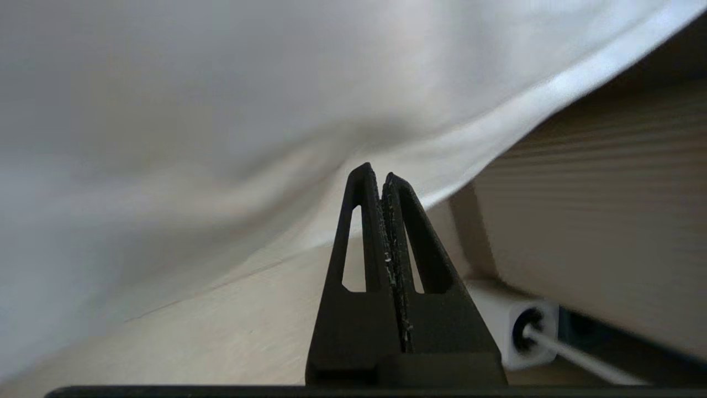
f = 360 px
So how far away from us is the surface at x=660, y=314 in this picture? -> About 0.346 m from the camera.
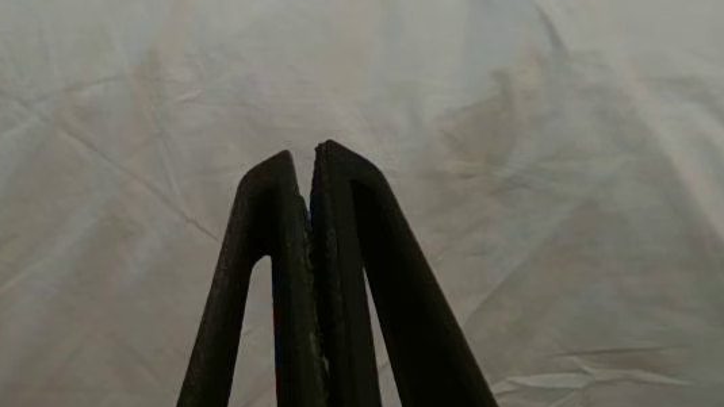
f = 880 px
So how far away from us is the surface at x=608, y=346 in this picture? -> About 0.411 m from the camera.
